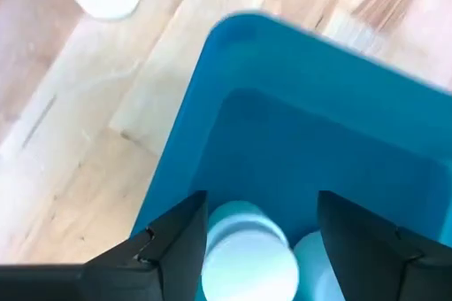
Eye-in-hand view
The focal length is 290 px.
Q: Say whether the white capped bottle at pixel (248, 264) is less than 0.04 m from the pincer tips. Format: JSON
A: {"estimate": true}
